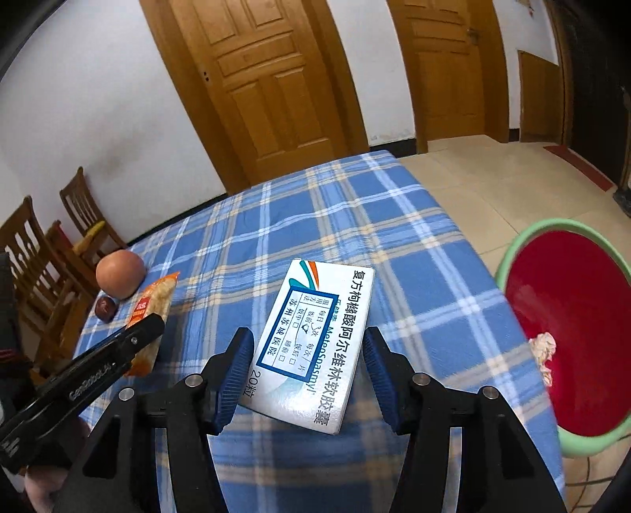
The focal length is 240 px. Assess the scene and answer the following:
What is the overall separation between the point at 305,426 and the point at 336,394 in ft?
0.063

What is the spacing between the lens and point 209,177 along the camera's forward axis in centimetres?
141.2

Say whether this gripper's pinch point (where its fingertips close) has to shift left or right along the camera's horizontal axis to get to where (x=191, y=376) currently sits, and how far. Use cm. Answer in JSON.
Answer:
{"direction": "left", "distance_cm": 4.3}

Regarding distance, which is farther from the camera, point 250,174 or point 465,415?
point 250,174

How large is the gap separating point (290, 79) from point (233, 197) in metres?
1.389

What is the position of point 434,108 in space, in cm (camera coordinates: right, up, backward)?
(93.5, 121.6, -136.4)

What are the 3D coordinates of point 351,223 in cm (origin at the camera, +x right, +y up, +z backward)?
(4.0, 4.4, -23.0)

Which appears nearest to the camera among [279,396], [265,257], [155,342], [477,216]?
[279,396]

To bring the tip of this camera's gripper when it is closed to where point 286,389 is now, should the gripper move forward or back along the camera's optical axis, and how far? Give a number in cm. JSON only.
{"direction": "back", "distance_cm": 3.1}

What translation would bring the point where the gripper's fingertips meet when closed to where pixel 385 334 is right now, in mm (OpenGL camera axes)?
(47, -5, -19)

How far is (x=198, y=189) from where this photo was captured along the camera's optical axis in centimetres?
145.8

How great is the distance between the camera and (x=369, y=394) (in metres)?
0.127

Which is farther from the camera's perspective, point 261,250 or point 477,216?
point 477,216

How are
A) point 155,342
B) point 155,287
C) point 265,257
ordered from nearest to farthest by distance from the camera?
point 155,342, point 155,287, point 265,257

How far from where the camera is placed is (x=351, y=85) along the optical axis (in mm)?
1099

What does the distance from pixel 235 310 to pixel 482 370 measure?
7.56 inches

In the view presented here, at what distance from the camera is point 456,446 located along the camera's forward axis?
0.088 m

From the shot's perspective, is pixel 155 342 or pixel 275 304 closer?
pixel 275 304

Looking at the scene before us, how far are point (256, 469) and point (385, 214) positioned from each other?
0.235m

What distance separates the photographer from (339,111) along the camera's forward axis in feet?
4.484

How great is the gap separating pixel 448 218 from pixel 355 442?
0.652ft

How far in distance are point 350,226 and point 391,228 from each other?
3.9 cm

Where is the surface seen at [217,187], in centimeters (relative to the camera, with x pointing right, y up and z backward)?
(-61.5, 55.1, -147.7)

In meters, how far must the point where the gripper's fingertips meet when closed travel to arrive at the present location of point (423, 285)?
0.091

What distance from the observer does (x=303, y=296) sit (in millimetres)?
124

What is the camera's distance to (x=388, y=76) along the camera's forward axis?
1.056m

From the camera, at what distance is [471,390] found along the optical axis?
10.6cm
